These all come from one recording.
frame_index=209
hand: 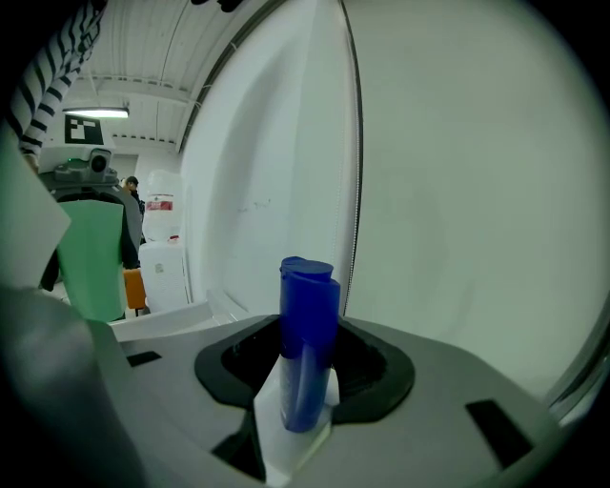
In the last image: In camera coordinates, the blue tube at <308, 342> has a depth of 7.2 cm.
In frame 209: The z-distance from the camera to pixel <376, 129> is 23.3 cm.
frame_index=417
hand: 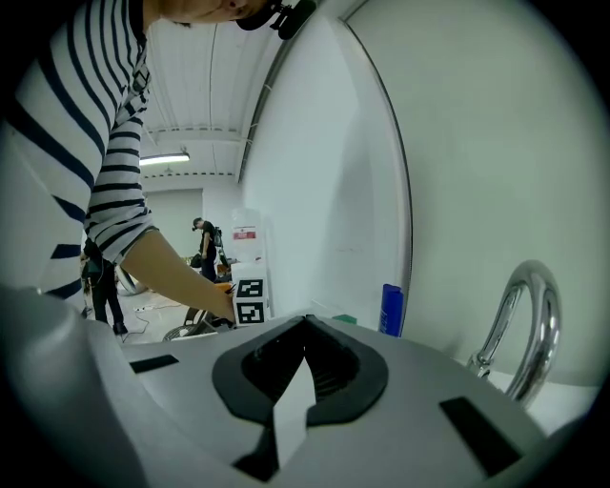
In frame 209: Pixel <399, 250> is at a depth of 22.6 cm.
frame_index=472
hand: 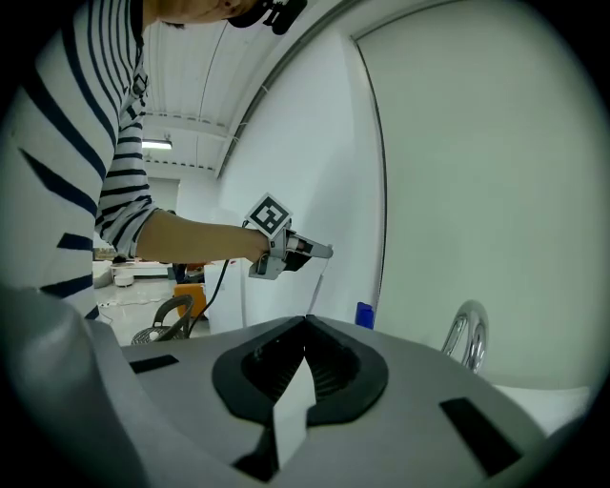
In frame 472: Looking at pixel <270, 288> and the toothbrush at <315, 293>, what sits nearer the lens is the toothbrush at <315, 293>.
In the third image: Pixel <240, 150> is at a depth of 165.7 cm.
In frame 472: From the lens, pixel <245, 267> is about 114.4 cm away.
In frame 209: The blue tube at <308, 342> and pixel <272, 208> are 16.9 cm apart.
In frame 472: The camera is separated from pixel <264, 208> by 25.2 cm.
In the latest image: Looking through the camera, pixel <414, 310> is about 36.0 cm away.
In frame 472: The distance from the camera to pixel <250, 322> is 108.1 cm.
